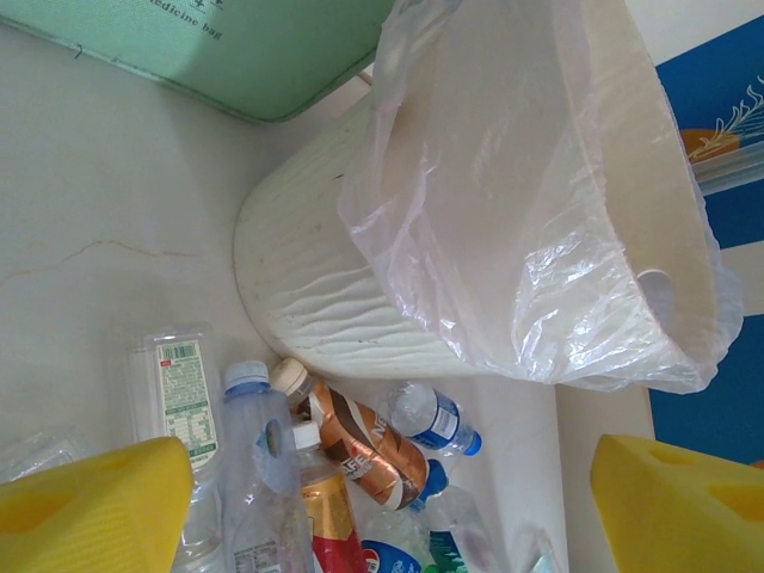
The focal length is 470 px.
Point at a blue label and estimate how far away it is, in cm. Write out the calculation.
Location: (444, 426)
Edges: (428, 446), (451, 399)
Size in the image = √((451 − 428)² + (446 − 399)²) = 52 px
Actual size ≈ 5.2 cm
Distance from the camera = focal length × actual size ÷ size in the image = 470 × 5.2 ÷ 52 = 47.0 cm
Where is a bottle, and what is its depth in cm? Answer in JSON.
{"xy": [266, 530], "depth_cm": 29.1}
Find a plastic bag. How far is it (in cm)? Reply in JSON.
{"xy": [486, 209], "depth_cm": 20.1}
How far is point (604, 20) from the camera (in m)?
0.334
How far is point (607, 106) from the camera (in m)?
0.385
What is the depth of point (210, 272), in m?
0.381
